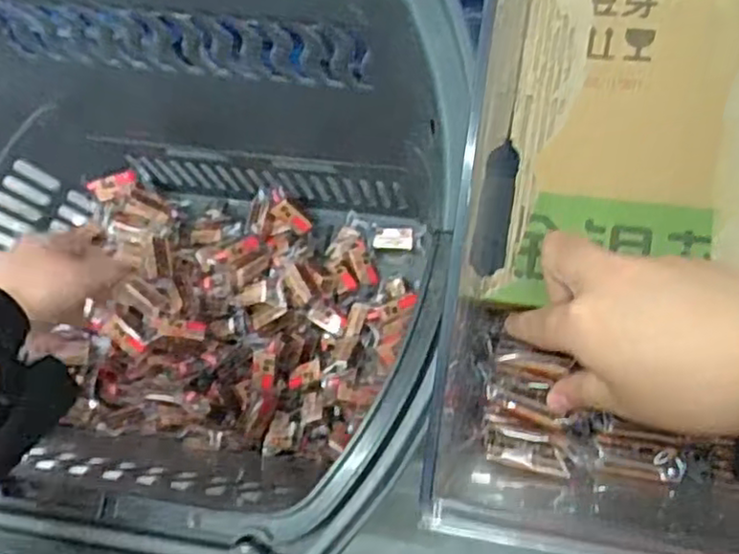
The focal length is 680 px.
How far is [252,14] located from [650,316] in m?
0.36

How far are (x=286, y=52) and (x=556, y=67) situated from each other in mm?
226

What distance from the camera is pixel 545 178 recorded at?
1.054ft

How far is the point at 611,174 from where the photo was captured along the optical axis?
0.31 m

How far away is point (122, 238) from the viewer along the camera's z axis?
0.69 meters

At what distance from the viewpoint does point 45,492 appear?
357 mm

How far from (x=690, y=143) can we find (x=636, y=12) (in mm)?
71

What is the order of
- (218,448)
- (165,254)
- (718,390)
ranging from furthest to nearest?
(165,254), (218,448), (718,390)

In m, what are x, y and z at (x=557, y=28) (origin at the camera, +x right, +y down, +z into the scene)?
(0.093, -0.120, 0.338)

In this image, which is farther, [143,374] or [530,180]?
[143,374]

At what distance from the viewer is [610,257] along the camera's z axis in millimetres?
254

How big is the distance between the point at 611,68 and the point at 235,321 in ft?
1.38

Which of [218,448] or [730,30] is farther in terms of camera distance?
[218,448]

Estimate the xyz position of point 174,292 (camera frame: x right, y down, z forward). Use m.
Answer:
(-0.177, 0.017, 0.647)

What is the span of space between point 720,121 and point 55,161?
67.5cm

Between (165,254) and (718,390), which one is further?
(165,254)

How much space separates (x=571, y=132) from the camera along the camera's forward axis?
0.32m

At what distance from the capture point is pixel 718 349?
0.20 metres

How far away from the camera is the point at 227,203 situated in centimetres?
74.9

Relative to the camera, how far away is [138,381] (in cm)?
65.1

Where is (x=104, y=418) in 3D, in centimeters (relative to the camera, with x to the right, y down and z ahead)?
(-23.0, 12.6, 60.8)

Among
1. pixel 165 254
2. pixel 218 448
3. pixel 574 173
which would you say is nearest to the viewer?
pixel 574 173

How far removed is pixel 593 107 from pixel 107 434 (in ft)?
1.62
